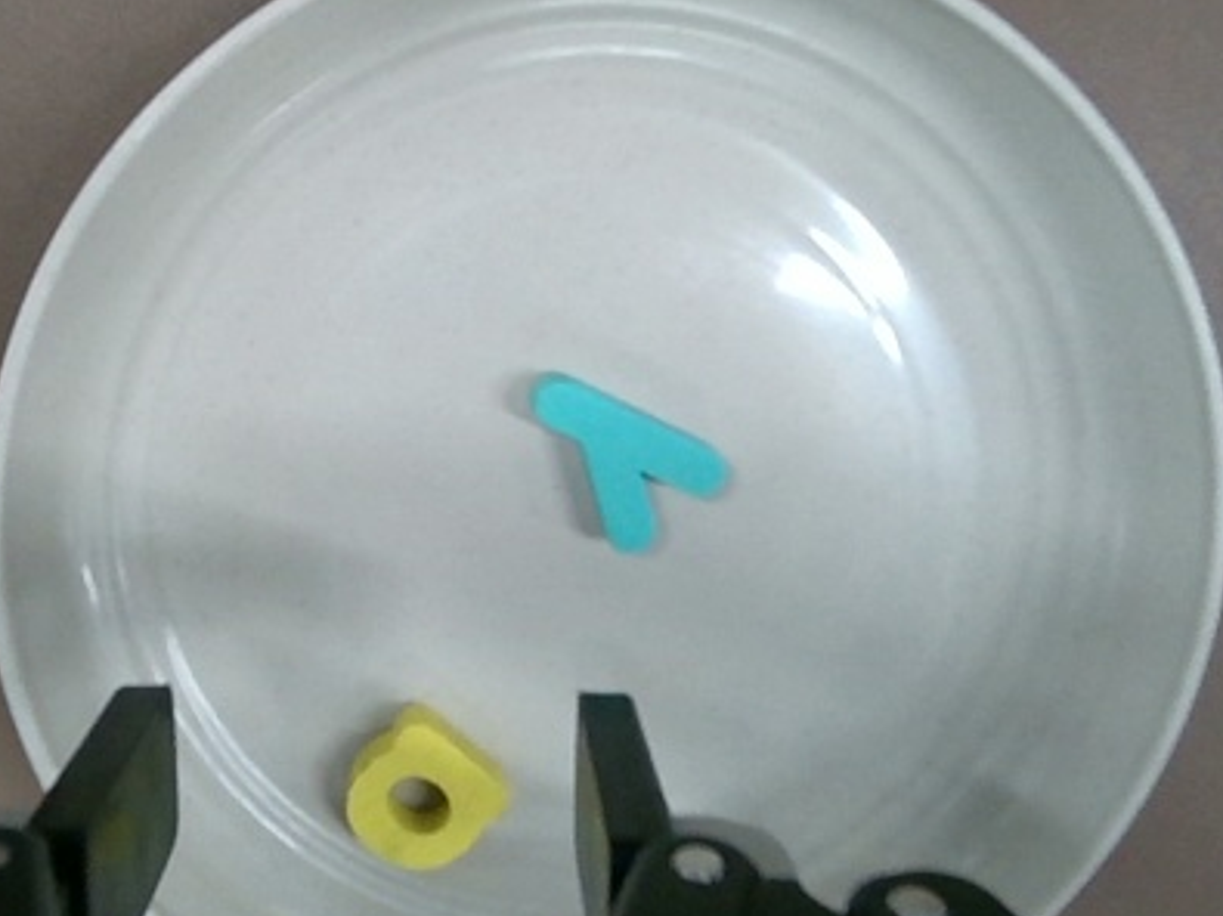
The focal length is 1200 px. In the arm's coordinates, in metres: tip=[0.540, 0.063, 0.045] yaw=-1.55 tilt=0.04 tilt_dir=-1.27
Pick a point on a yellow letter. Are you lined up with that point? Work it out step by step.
Yellow letter: pixel (419, 784)
Going straight down, the gripper lands at: (386, 632)
Error right in the image: about 0.004 m
Error up in the image: about -0.028 m
Image right, in the arm's axes = (cos(yaw), sin(yaw)) = (cos(-1.55), sin(-1.55)) = (0.021, -1.000)
Image up, in the arm's axes = (-sin(yaw), cos(yaw)) = (1.000, 0.021)
Move = error right * image right + error up * image up = 0.004 * (0.021, -1.000) + (-0.028) * (1.000, 0.021) = (-0.028, -0.005) m
Target = tip + move = (0.540, 0.063) + (-0.028, -0.005) = (0.512, 0.058) m
Length of the move = sqrt((-0.028)^2 + (-0.005)^2) = 0.028 m
Lined up (within 0.02 m)? 0.028 >= 0.02, so no
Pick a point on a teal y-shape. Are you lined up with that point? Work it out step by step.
Teal y-shape: pixel (633, 453)
Going straight down, the gripper lands at: (386, 632)
Error right in the image: about 0.042 m
Error up in the image: about 0.033 m
Image right, in the arm's axes = (cos(yaw), sin(yaw)) = (cos(-1.55), sin(-1.55)) = (0.021, -1.000)
Image up, in the arm's axes = (-sin(yaw), cos(yaw)) = (1.000, 0.021)
Move = error right * image right + error up * image up = 0.042 * (0.021, -1.000) + 0.033 * (1.000, 0.021) = (0.034, -0.041) m
Target = tip + move = (0.540, 0.063) + (0.034, -0.041) = (0.574, 0.022) m
Length of the move = sqrt(0.034^2 + (-0.041)^2) = 0.053 m
Lined up (within 0.02 m)? 0.053 >= 0.02, so no
